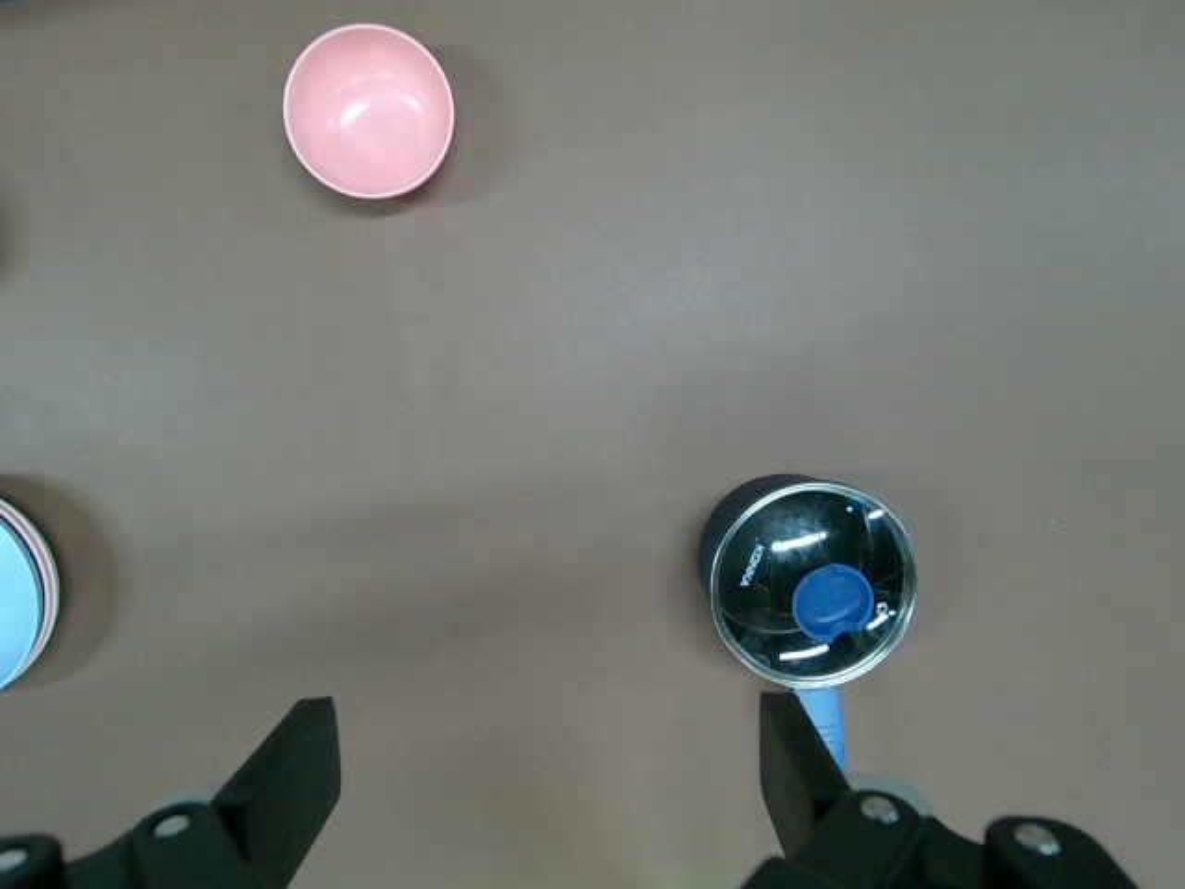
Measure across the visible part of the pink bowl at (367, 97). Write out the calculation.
True size ≈ 13.7 cm
Edge pixels: (284, 111), (452, 111)
Apparent size = 452 - 284 = 168 px
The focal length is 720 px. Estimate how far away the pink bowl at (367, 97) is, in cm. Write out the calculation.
Distance from the camera = focal length · true size / apparent size = 720 · 13.7 / 168 = 58.7 cm
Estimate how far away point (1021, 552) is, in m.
0.669
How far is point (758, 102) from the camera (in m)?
0.622
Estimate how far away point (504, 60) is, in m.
0.614
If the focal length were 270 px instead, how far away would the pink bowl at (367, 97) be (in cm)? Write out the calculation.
Distance from the camera = focal length · true size / apparent size = 270 · 13.7 / 168 = 22.0 cm
